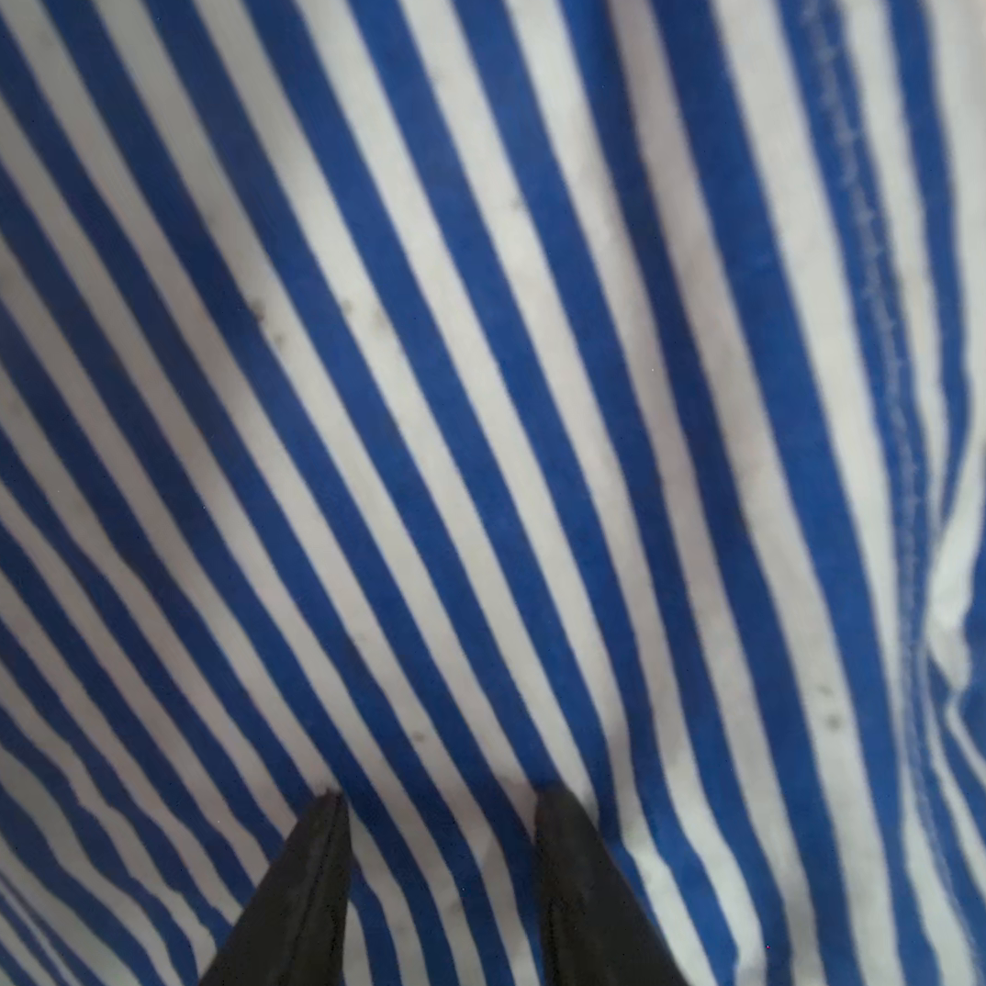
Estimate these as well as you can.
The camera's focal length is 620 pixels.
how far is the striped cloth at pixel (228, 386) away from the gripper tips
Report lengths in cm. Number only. 7.0
